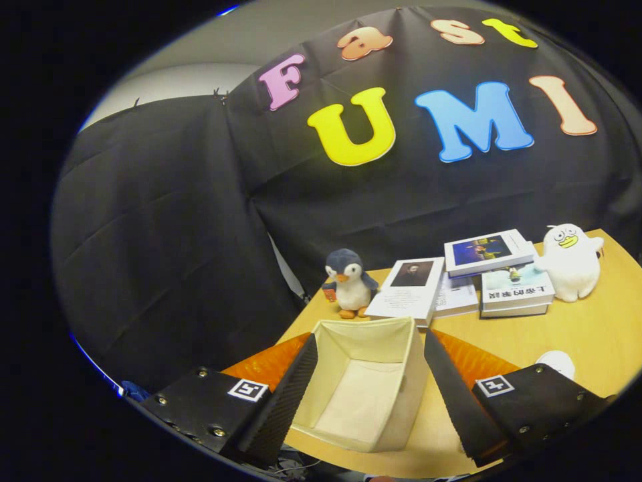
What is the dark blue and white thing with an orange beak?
A penguin plush toy

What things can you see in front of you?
I can see a wooden table with an open cream bin, two plush toys and some books, with colorful letters on a black cloth behind it.

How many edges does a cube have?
A cube has twelve edges.

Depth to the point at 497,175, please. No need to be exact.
0.53 metres

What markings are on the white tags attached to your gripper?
They have black-and-white square marker patterns on them.

